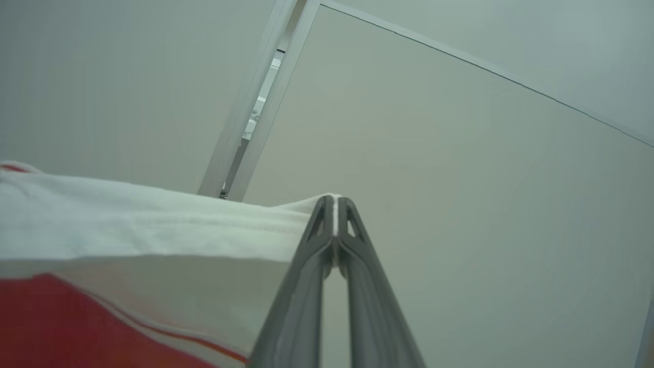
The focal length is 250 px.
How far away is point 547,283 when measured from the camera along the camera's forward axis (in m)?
0.539

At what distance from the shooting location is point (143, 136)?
50.5 centimetres

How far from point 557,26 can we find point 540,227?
0.435 m

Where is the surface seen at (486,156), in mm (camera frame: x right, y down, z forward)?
(346, -56, 535)

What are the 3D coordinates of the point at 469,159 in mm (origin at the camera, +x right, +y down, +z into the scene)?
(312, -49, 540)

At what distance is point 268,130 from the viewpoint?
47.9cm

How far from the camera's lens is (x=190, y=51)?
49.3cm

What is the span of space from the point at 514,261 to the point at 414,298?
24.5cm

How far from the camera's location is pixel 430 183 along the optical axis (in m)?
0.548

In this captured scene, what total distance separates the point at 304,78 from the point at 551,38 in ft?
1.761

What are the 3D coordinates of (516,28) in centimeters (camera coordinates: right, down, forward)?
(40.5, -32.5, 51.5)

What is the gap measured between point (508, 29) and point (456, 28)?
11.3 cm

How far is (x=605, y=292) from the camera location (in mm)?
531

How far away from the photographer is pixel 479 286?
0.545 m

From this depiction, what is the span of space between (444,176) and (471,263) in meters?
0.203

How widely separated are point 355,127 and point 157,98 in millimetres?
402

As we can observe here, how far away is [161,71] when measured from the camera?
0.491 meters

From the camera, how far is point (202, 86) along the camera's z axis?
1.659ft
